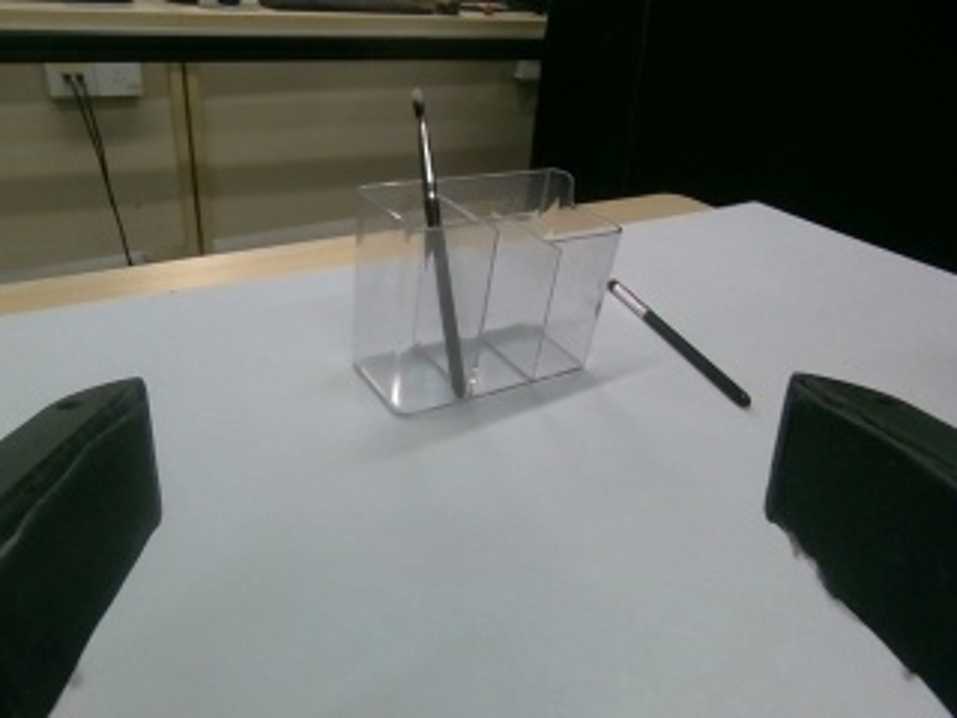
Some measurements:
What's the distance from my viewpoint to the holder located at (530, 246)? 30.5 cm from the camera.
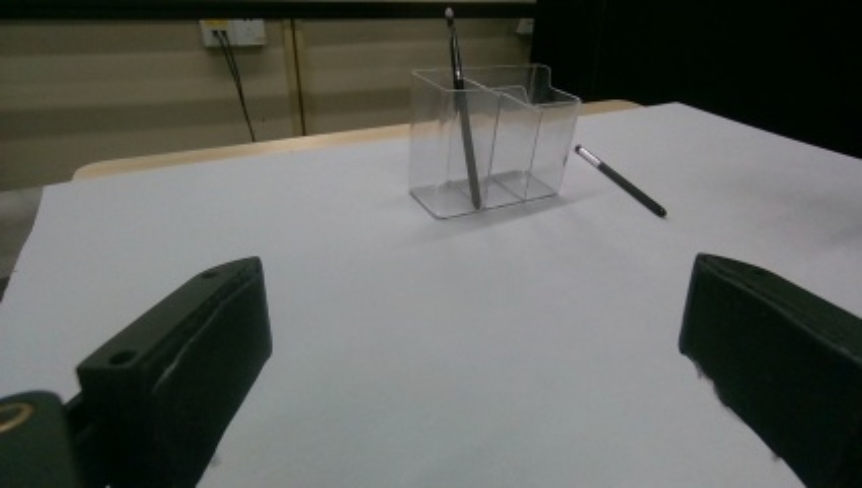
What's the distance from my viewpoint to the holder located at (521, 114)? 32.7 cm from the camera.
